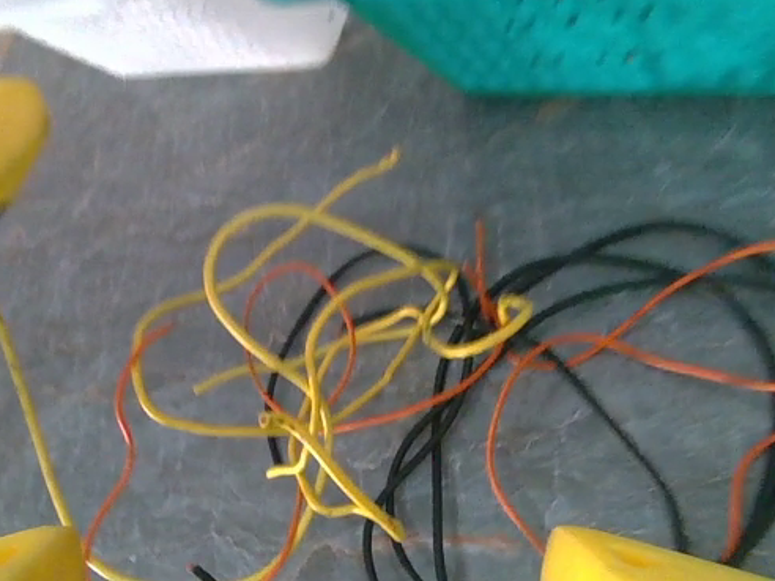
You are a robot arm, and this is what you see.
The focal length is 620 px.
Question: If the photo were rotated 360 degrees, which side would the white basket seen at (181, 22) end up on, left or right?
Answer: Left

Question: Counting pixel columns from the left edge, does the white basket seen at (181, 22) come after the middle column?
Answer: No

